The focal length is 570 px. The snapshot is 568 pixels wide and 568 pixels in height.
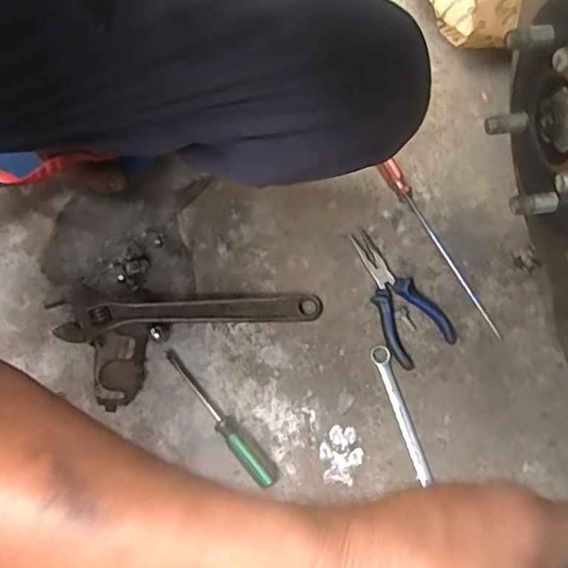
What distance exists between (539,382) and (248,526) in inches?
20.40

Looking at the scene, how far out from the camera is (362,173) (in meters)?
0.69

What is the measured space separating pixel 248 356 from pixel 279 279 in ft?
0.31

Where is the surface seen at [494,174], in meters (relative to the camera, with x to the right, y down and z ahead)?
(0.255, -0.134, 0.679)

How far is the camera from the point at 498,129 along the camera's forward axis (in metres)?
0.35

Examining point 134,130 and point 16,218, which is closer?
point 134,130

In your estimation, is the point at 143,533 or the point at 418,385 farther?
the point at 418,385

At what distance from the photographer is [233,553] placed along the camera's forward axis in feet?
0.62

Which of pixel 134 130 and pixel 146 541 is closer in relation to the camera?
pixel 146 541

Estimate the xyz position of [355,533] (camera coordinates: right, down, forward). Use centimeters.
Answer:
(2.4, 8.1, 19.4)

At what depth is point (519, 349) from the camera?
633mm

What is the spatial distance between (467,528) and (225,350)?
0.47m

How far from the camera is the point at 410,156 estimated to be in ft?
2.25

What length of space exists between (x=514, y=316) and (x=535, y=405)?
0.317 ft

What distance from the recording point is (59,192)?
27.31 inches

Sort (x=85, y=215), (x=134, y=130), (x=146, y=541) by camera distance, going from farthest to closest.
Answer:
(x=85, y=215) > (x=134, y=130) > (x=146, y=541)

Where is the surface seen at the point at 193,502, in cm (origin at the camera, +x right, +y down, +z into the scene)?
(-3.0, 7.2, 19.7)

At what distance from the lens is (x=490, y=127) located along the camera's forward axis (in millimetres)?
353

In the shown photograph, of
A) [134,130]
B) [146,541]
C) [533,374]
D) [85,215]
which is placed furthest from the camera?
[85,215]

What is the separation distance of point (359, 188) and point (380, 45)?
29.7cm

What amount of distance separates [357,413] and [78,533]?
46.1 centimetres

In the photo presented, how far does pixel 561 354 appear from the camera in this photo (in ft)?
2.06

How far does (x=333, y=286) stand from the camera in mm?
664
